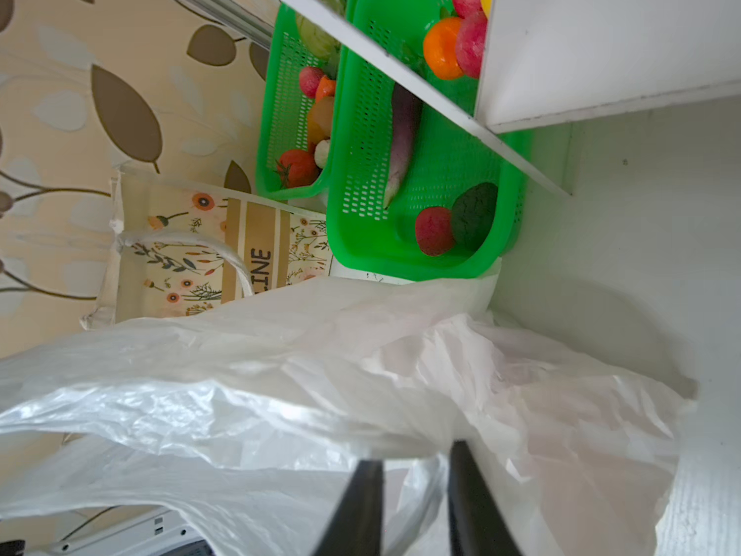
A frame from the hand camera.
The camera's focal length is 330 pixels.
Depth reading at the red fruit @ column 434, row 233? ~0.368 meters
How far in front of the end effector tip, along its axis, is the red-pink fruit @ column 470, row 37? ~0.353 meters
what in-plane offset gets the end effector aligned with the red-pink fruit @ column 470, row 37 in the wrist cam view Right by 0.063 meters and up by 0.132 meters
Is the green basket @ column 371, row 235 less than 0.76 meters from where the fingers end? Yes or no? Yes
